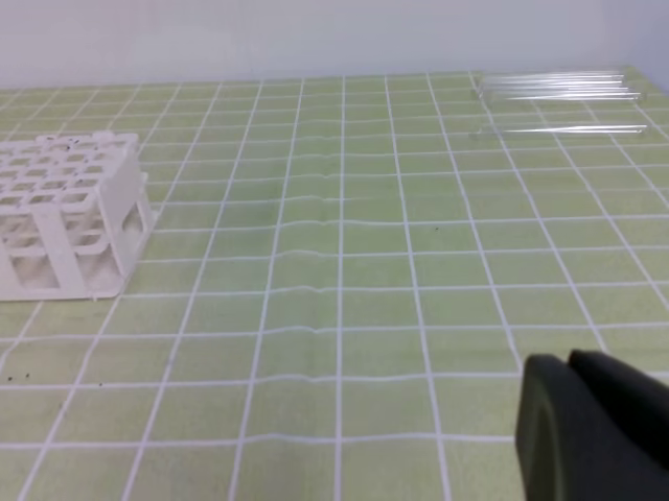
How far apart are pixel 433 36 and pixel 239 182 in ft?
1.093

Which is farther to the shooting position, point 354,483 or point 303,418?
point 303,418

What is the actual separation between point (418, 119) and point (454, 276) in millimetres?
267

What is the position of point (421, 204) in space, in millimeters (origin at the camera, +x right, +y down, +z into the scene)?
(75, -49, 482)

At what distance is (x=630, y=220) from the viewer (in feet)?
1.469

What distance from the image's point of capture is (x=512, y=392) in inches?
12.47

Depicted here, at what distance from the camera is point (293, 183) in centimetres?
52.2

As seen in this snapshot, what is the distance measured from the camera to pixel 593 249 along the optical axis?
1.376 ft

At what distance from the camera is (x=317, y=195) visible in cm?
50.2

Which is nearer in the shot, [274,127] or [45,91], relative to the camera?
[274,127]

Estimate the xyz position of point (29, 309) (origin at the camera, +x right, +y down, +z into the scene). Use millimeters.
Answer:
(-181, 25, 395)

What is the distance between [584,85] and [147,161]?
1.483 feet

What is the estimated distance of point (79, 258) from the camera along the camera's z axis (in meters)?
0.392

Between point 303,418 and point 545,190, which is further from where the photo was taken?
point 545,190

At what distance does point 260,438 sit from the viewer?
30.0 centimetres

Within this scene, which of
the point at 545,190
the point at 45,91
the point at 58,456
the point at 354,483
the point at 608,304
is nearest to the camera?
the point at 354,483

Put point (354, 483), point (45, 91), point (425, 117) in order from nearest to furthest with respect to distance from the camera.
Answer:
point (354, 483) → point (425, 117) → point (45, 91)

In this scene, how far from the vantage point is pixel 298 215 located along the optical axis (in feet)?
1.562

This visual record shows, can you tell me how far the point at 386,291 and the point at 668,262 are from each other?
0.180 m

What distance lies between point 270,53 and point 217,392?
1.701ft

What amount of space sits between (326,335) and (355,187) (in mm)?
183

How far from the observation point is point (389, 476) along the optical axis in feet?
0.916

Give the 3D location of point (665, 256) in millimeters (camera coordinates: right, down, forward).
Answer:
(219, -8, 410)
